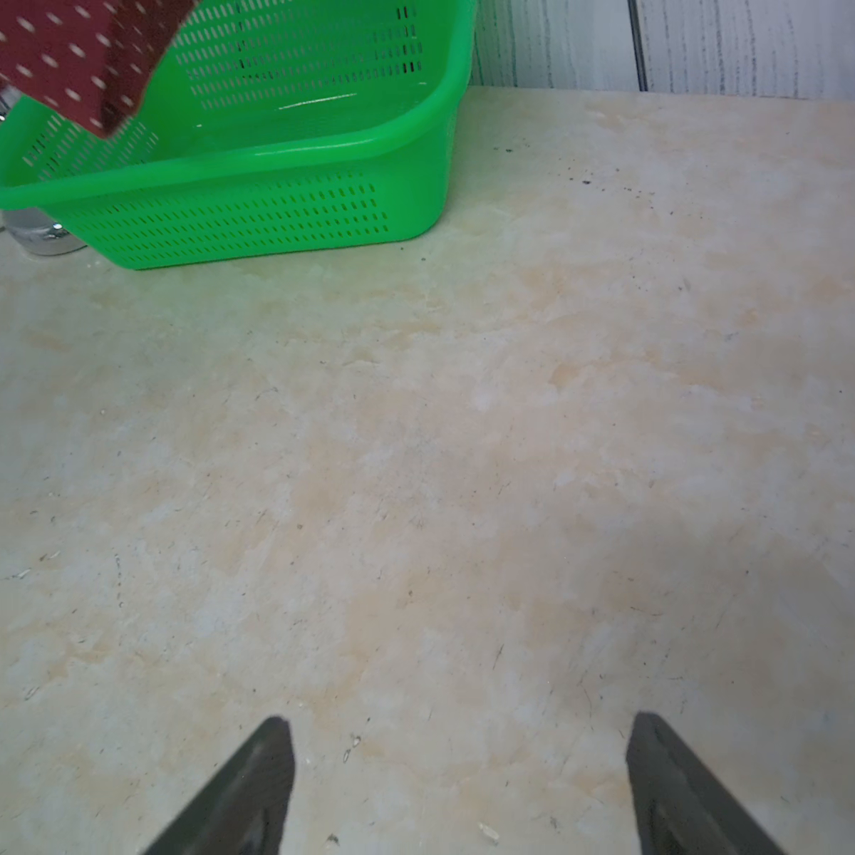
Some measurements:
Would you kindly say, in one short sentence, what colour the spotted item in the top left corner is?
It is dark red with pale spots.
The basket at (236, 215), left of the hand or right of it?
Left.
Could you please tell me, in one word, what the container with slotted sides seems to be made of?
Plastic
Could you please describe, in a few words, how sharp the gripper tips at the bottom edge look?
Blurry and out of focus.
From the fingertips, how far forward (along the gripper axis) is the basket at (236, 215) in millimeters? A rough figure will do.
299 mm.
